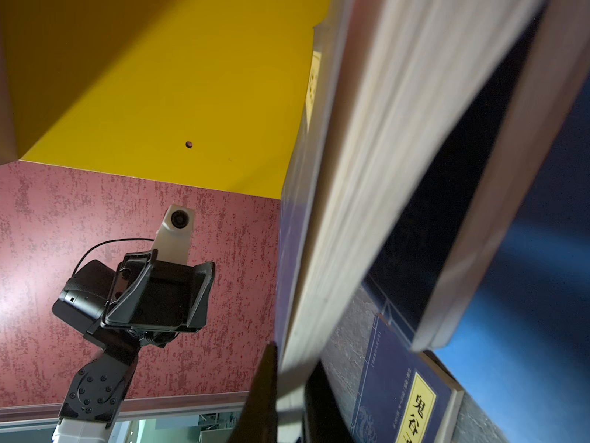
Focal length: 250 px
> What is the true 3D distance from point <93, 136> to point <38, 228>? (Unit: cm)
I get 44.6 cm.
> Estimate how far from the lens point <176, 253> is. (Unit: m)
Close to 0.313 m.
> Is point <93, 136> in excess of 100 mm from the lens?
Yep.
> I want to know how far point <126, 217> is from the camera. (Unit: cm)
Around 51.0 cm.
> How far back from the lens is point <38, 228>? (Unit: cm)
Approximately 47.3 cm.
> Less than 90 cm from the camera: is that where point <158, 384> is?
Yep.
